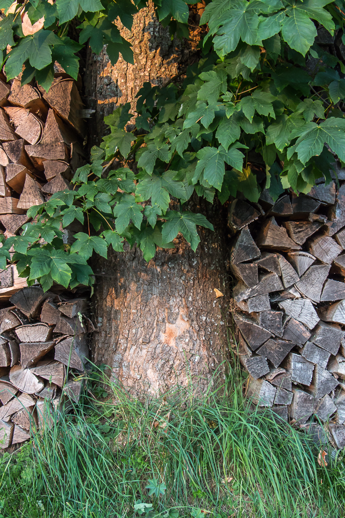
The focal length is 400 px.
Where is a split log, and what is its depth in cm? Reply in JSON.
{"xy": [275, 237], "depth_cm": 128.1}
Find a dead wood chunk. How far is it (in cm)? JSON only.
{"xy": [66, 102], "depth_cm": 128.8}
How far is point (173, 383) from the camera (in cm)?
128.7
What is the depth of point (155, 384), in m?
1.283
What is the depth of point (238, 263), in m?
1.295
